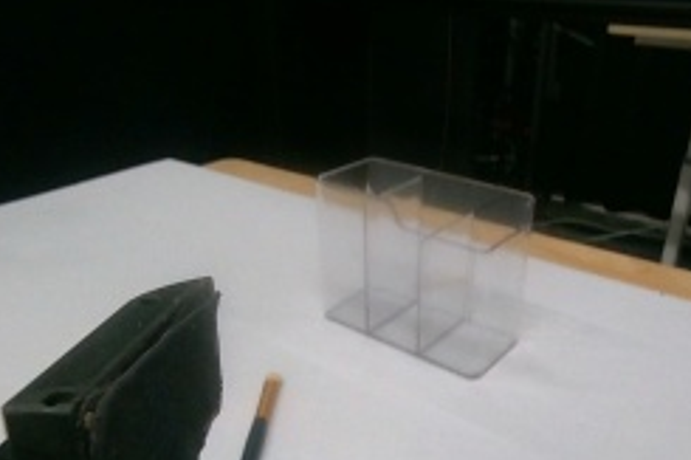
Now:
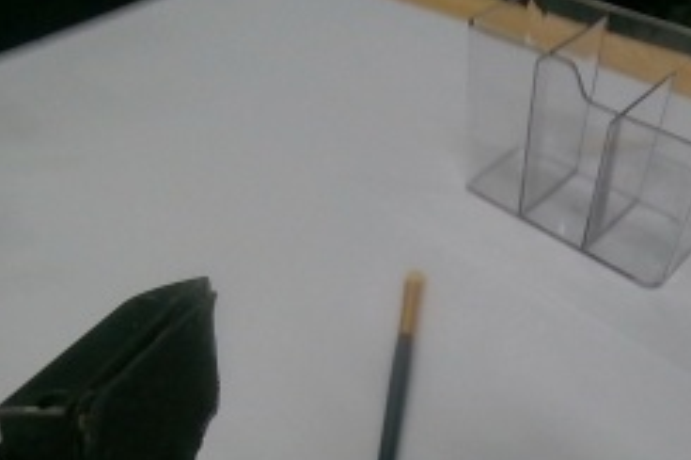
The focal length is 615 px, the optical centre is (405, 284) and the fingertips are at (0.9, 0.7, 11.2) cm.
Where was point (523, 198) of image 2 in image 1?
[368, 320]
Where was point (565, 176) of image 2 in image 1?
[406, 305]
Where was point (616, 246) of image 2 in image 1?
[445, 351]
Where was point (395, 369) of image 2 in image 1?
[247, 447]
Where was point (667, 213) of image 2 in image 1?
[487, 327]
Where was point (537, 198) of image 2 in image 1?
[382, 320]
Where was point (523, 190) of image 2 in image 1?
[367, 313]
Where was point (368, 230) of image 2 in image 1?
[236, 347]
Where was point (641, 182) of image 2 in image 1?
[465, 306]
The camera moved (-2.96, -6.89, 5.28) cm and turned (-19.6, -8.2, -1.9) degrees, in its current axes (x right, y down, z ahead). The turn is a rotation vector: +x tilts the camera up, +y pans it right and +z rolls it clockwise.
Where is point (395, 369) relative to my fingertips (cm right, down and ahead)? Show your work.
In image 1: (247, 447)
Lens distortion: small
Corrected for the turn = (247, 447) rotated by (19.6, 8.2, 1.9) degrees = (340, 228)
Disparity in y = 228 - 369 = -141 px
Pixels from centre = 228 - 284 = -56 px
Depth = (focal length * move down - pixels from centre * move ahead) / disparity = (615 * (-6.89) - (-56) * 5.28) / (-141) = (-4237.35 - (-295.68)) / (-141) = -3941.67 / (-141) = 28.0 cm
Right of the camera = (x - centre x) * depth / focal length = (395 - 405) * 28.0 / 615 = -0.5 cm
Down from the camera = (y - centre y) * depth / focal length = (369 - 284) * 28.0 / 615 = 3.9 cm
Offset = (right, down, depth) - fingertips = (-0.5, 3.9, 28.0) - (0.9, 0.7, 11.2) = (-1.4, 3.2, 16.8) cm
Would the fingertips close on that exact spot? no
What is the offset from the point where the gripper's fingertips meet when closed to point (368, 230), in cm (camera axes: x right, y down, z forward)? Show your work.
In image 1: (236, 347)
Lens distortion: small
Corrected for the turn = (236, 347) rotated by (19.6, 8.2, 1.9) degrees = (327, 130)
Disparity in y = 130 - 230 = -100 px
Pixels from centre = 130 - 284 = -154 px
Depth = (focal length * move down - pixels from centre * move ahead) / disparity = (615 * (-6.89) - (-154) * 5.28) / (-100) = (-4237.35 - (-813.12)) / (-100) = -3424.23 / (-100) = 34.2 cm
Right of the camera = (x - centre x) * depth / focal length = (368 - 405) * 34.2 / 615 = -2.1 cm
Down from the camera = (y - centre y) * depth / focal length = (230 - 284) * 34.2 / 615 = -3.0 cm
Offset = (right, down, depth) - fingertips = (-2.1, -3.0, 34.2) - (0.9, 0.7, 11.2) = (-3.0, -3.7, 23.0) cm
Would the fingertips close on that exact spot? no
